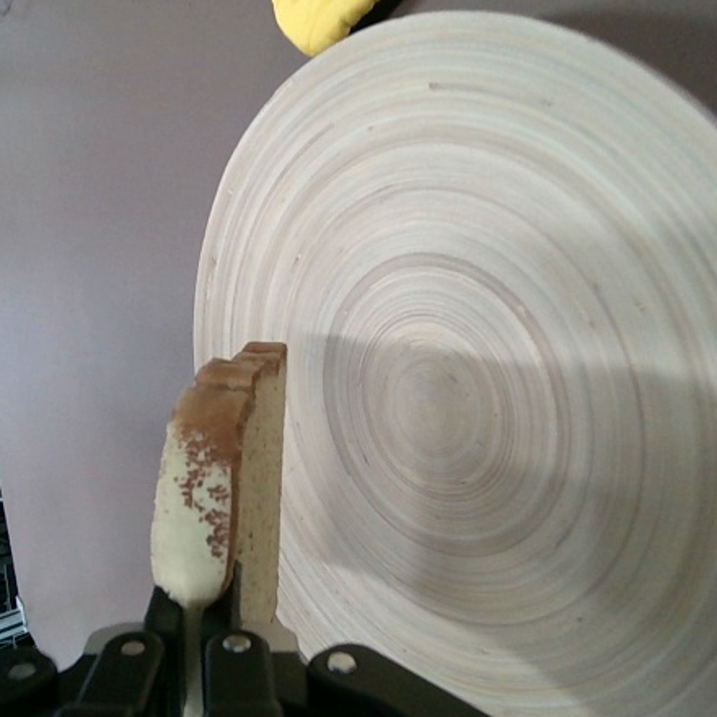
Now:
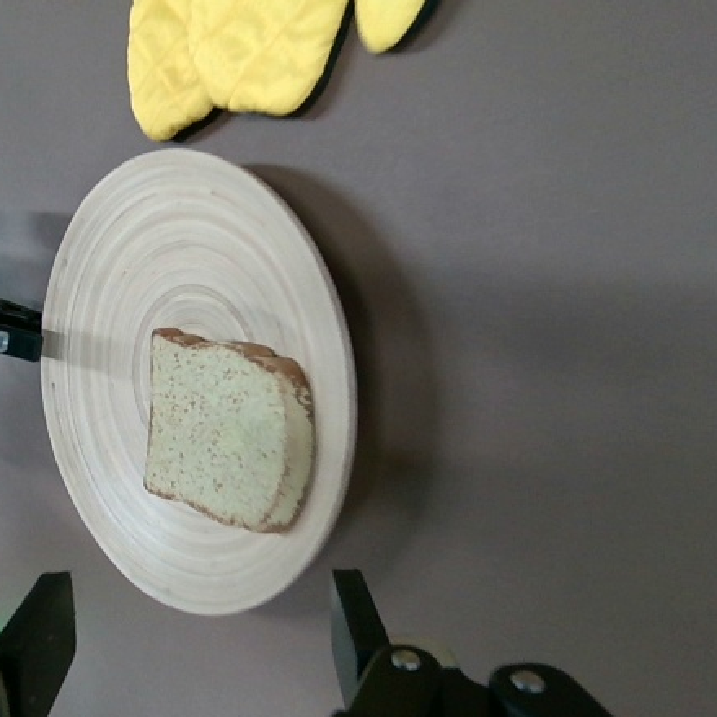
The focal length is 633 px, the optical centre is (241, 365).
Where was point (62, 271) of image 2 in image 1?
[211, 275]
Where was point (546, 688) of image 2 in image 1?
on the gripper
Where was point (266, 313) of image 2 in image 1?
[556, 271]
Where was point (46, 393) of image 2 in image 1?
hidden
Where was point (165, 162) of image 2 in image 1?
[340, 65]
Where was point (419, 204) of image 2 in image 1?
out of view
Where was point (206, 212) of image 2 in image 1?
[418, 128]
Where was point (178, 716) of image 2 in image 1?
out of view
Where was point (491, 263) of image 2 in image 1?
out of view
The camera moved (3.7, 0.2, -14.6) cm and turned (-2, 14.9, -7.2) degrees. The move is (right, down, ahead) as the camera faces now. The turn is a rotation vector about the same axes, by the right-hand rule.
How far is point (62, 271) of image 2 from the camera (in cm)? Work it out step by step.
Same point in image 1: (211, 275)
Lens distortion: small
With the camera's turn undone = (211, 275) rotated by (2, -14.9, 7.2) degrees = (54, 234)
Disparity in y = 234 − 271 = -37 px
Pixels from centre = 234 − 365 = -131 px
Depth = (focal length × move down − pixels from centre × move ahead) / disparity = (633 × 0.2 − (-131) × (-14.6)) / (-37) = (126.6 − 1912.6) / (-37) = -1786 / (-37) = 48.3 cm
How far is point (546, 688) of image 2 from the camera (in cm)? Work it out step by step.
Same point in image 1: it moves with the camera, so can't triangulate
Depth by eye ≈ 10.0 cm
